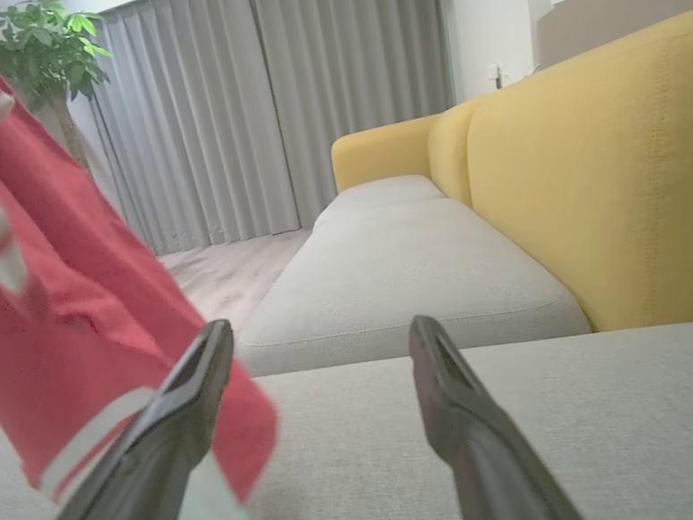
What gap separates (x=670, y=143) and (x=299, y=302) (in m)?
0.559

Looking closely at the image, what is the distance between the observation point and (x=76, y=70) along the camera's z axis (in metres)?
3.080

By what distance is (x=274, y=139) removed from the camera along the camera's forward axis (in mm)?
3883

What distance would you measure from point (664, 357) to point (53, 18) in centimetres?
381.3

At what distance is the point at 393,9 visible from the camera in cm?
360.3

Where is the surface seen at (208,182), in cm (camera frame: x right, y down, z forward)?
(-126.8, -70.9, 399.5)

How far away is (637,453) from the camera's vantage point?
0.921 feet

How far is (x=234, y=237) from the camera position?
412.8 cm

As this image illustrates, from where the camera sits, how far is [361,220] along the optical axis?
1432 mm

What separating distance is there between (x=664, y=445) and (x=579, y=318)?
15.88 inches

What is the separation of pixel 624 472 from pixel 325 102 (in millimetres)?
3836

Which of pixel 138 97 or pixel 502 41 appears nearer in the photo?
pixel 502 41

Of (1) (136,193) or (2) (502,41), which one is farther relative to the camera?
(1) (136,193)

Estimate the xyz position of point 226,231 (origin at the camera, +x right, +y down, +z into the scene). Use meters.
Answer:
(-1.136, -0.270, 4.117)

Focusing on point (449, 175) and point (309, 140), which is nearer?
point (449, 175)

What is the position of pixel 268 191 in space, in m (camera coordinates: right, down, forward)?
(-0.719, -0.621, 4.003)

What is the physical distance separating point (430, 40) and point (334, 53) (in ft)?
2.519

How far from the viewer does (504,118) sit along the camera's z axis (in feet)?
3.672

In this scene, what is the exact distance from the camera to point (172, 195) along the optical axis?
4.042 metres

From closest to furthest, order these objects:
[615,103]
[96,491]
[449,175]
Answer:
[96,491] → [615,103] → [449,175]

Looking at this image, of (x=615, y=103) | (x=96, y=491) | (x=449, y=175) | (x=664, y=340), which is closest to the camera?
(x=96, y=491)

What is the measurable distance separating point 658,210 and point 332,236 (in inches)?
33.13

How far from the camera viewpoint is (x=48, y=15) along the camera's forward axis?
9.531 feet
